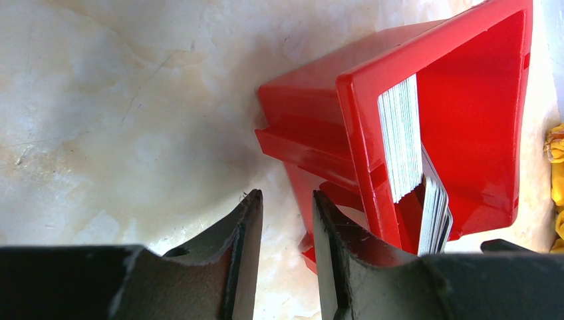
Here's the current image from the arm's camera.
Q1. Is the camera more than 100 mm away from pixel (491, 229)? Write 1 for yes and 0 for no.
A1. 1

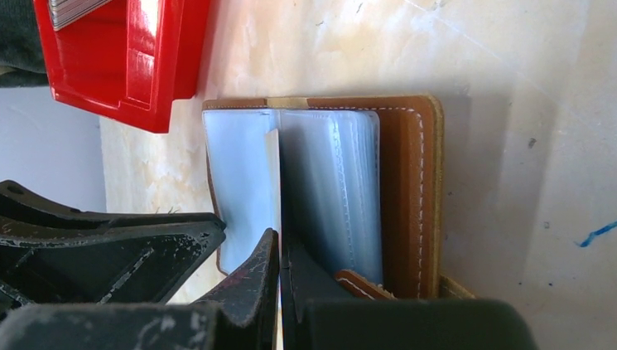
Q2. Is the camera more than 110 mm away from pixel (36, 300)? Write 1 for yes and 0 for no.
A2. 1

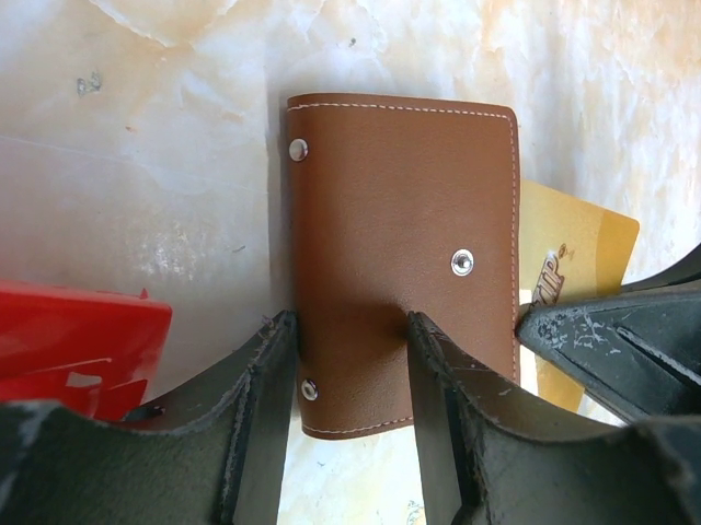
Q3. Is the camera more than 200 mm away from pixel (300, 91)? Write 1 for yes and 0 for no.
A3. 0

